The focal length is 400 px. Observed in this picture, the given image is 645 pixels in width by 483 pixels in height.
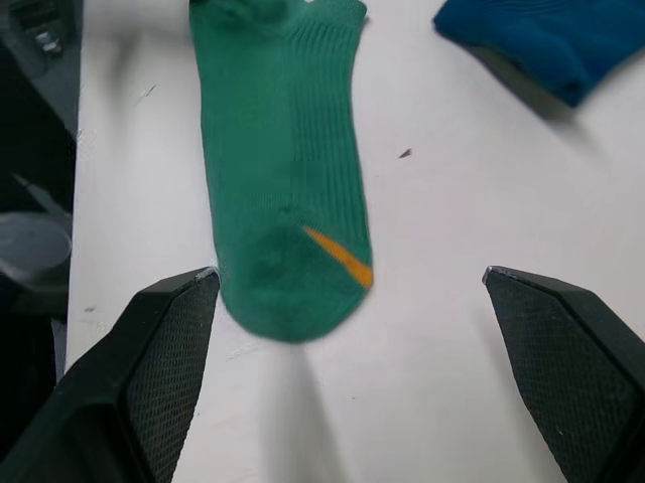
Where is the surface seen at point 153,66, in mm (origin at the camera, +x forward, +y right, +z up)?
(235, -102, 107)

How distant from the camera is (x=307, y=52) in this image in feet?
0.695

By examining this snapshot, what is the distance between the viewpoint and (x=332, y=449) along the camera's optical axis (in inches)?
5.26

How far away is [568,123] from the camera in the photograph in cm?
18.1

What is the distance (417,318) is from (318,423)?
0.171 ft

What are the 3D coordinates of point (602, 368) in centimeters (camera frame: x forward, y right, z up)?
(6.2, 4.5, -2.0)

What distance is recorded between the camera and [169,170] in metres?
0.197

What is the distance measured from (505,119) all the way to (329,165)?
3.50 inches

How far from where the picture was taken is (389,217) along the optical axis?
169 mm

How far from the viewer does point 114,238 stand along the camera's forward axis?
0.182 m

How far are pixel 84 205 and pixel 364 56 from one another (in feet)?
0.548

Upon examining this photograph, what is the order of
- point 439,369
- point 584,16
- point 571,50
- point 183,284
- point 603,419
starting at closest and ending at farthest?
point 603,419, point 183,284, point 439,369, point 571,50, point 584,16

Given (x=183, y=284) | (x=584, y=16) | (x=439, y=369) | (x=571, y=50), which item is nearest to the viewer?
(x=183, y=284)

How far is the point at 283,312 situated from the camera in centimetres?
15.0

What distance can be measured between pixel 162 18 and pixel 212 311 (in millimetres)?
242

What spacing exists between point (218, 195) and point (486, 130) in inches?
5.12

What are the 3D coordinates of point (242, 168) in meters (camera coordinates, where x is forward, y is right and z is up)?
(0.183, -0.037, 0.034)

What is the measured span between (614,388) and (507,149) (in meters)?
0.141

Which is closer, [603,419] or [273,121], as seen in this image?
[603,419]

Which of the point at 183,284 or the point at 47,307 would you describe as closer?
the point at 183,284

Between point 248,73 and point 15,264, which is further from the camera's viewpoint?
point 15,264

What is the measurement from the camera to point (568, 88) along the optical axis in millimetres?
166

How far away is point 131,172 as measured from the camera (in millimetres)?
199
